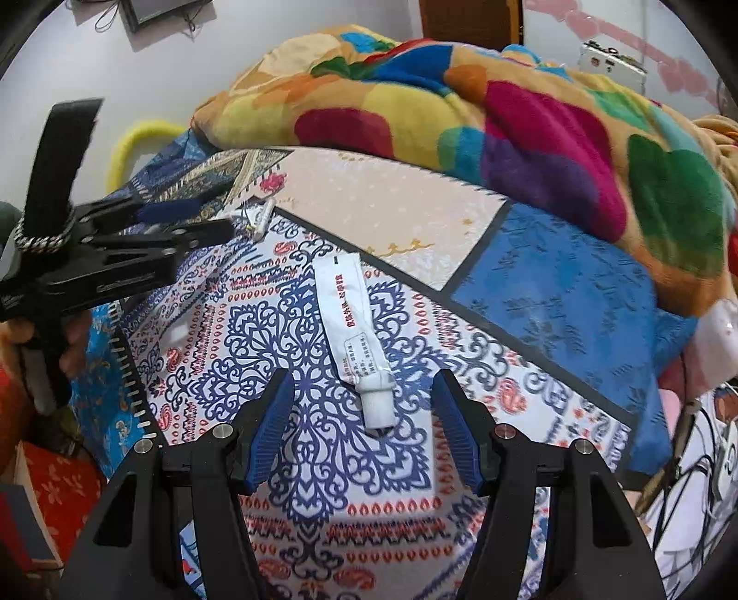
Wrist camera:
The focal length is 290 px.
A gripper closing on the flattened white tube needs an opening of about 0.024 metres.
